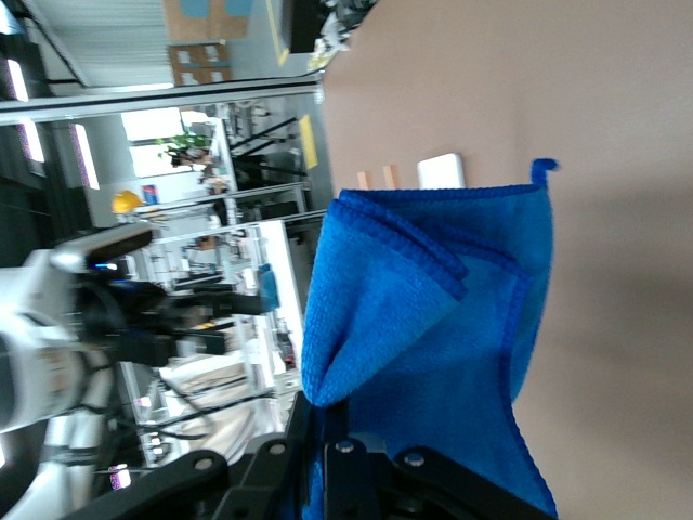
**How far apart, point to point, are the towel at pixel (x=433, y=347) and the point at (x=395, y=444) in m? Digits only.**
0.038

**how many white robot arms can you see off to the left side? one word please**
one

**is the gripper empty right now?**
no, it's holding a blue cloth.

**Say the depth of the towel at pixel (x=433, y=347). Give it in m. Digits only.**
0.159

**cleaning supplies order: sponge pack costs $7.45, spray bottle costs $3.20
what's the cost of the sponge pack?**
$7.45

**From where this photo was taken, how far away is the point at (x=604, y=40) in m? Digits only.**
0.405

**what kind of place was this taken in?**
a robotics lab or workshop

